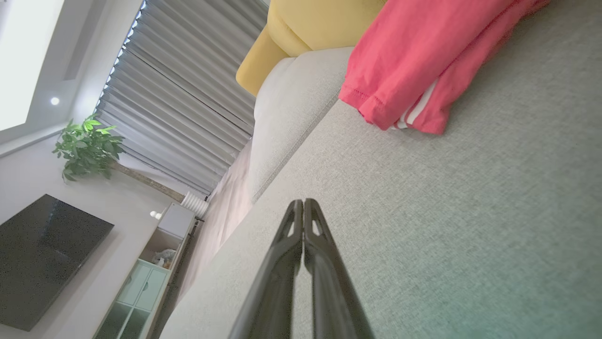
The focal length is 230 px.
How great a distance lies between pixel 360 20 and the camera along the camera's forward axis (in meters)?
0.543

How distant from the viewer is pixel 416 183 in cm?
17.3

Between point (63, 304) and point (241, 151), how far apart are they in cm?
264.4

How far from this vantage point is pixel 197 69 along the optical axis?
318.5 centimetres

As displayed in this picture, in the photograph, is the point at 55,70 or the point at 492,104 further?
the point at 55,70

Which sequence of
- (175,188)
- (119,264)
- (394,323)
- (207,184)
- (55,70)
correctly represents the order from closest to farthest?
(394,323) < (119,264) < (55,70) < (175,188) < (207,184)

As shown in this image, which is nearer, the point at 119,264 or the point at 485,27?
the point at 485,27

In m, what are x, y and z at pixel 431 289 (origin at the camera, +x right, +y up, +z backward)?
(0.075, -0.059, -0.132)

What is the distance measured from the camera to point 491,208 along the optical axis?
0.128m

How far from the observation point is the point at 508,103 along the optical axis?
148 mm

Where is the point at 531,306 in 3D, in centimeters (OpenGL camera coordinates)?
(10.3, -5.3, -9.8)

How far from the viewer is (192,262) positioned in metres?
2.417

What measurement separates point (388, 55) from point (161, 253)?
9.797 ft

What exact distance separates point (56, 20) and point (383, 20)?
11.614 ft

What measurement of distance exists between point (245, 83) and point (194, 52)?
3.686 ft

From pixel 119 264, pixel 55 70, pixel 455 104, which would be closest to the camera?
pixel 455 104

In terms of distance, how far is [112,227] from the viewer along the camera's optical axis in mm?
2467

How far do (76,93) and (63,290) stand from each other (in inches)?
108.65

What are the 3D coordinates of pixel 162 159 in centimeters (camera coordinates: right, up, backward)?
(-225.6, 46.7, -373.6)

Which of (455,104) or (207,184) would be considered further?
(207,184)

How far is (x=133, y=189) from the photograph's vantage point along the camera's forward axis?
10.361ft

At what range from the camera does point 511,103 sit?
146 millimetres

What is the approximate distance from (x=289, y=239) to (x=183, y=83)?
3.877 meters
